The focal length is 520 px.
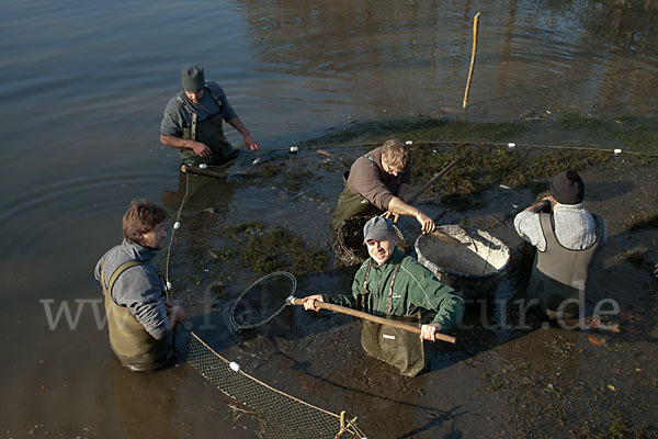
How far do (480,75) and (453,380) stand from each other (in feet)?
32.1

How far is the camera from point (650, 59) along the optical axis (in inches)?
525

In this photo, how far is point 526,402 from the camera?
4684 mm

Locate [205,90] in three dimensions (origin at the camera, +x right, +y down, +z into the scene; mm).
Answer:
(-1830, -1911, 7703)

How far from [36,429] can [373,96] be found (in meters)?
9.32

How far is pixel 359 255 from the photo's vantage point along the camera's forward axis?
640cm

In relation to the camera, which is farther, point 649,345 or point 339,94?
point 339,94

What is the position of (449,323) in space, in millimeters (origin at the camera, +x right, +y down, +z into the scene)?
(898, 775, 3883)

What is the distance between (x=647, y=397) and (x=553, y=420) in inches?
37.4

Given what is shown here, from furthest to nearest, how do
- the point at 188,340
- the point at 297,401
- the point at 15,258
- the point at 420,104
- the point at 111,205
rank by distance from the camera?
the point at 420,104
the point at 111,205
the point at 15,258
the point at 188,340
the point at 297,401

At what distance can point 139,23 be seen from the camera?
16.1 meters

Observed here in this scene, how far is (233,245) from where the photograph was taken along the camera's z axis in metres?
6.94

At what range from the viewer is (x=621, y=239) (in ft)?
21.8

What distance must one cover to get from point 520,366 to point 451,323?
164cm

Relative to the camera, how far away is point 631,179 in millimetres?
7977

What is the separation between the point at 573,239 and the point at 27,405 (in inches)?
209

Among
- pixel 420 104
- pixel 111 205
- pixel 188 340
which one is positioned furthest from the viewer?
pixel 420 104

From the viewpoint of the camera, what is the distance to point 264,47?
1440cm

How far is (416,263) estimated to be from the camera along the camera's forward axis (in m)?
4.23

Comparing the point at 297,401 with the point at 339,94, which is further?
the point at 339,94

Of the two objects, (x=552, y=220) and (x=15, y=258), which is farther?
(x=15, y=258)

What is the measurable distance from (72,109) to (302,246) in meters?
7.03

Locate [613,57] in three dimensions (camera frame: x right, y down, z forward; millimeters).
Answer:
(7401, -4207, 13508)
